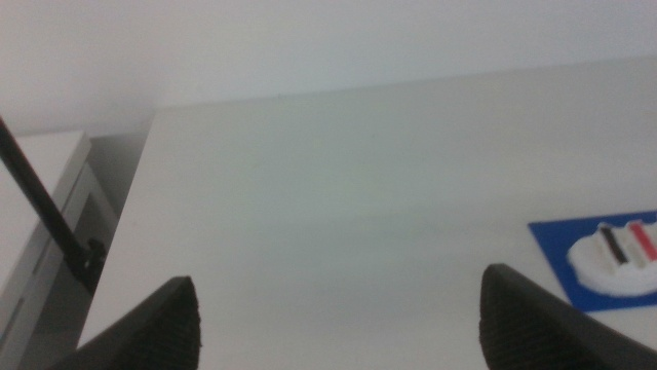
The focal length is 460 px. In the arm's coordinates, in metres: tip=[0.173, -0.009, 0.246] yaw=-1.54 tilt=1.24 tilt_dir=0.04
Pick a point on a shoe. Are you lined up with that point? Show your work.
Shoe: at (618, 255)
Where the gripper would land if it went straight down: below the image
Gap right in the image ≈ 0.211 m
Gap up in the image ≈ 0.166 m
Image right, in the arm's axes = (cos(yaw), sin(yaw)) = (cos(-1.54), sin(-1.54)) = (0.031, -1.000)
Image up, in the arm's axes = (-sin(yaw), cos(yaw)) = (1.000, 0.031)
Move = gap right × image right + gap up × image up = 0.211 × (0.031, -1.000) + 0.166 × (1.000, 0.031) = (0.173, -0.206) m
Target = tip + move = (0.173, -0.009) + (0.173, -0.206) = (0.346, -0.215) m
Length of the move = √(0.173² + (-0.206)²) = 0.269 m
Lined up (within 0.02 m)? 0.269 ≥ 0.02, so no
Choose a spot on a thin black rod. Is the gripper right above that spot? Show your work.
Thin black rod: at (46, 210)
Where the gripper would land if it went straight down: below the image
Gap right in the image ≈ -0.289 m
Gap up in the image ≈ 0.267 m
Image right, in the arm's axes = (cos(yaw), sin(yaw)) = (cos(-1.54), sin(-1.54)) = (0.031, -1.000)
Image up, in the arm's axes = (-sin(yaw), cos(yaw)) = (1.000, 0.031)
Move = gap right × image right + gap up × image up = -0.289 × (0.031, -1.000) + 0.267 × (1.000, 0.031) = (0.258, 0.297) m
Target = tip + move = (0.173, -0.009) + (0.258, 0.297) = (0.431, 0.288) m
Length of the move = √(0.258² + 0.297²) = 0.393 m
Lined up (within 0.02 m)? 0.393 ≥ 0.02, so no
